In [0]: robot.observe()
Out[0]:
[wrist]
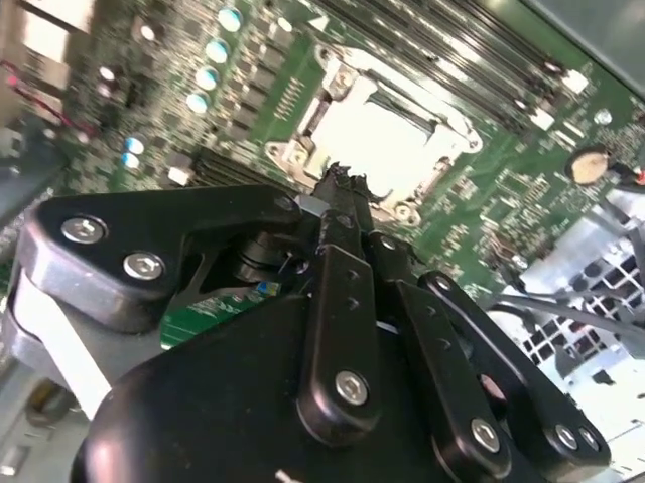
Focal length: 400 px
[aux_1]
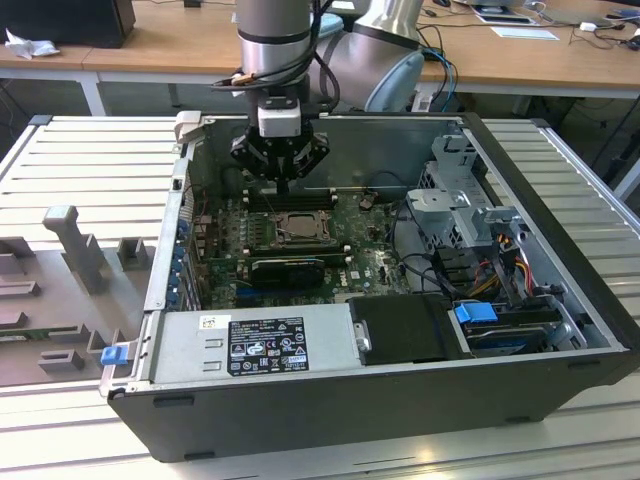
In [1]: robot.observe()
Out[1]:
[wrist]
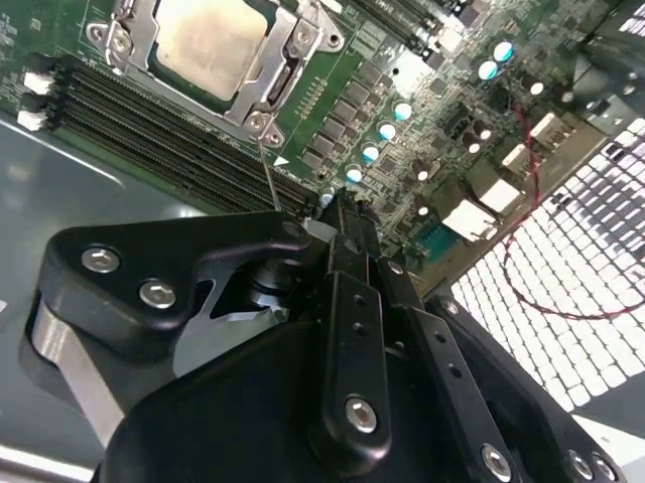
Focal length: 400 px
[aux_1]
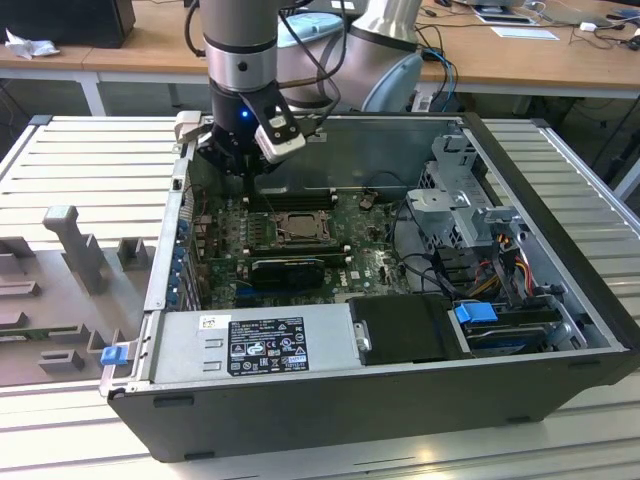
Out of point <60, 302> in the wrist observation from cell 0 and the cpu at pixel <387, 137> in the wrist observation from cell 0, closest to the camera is point <60, 302> in the wrist observation from cell 0.
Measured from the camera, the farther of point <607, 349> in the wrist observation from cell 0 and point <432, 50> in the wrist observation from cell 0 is point <607, 349> in the wrist observation from cell 0.
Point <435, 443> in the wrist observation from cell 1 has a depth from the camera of 7.0 cm.
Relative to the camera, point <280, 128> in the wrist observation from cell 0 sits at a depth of 21.1 cm.
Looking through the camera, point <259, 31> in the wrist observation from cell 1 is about 17.4 cm away.
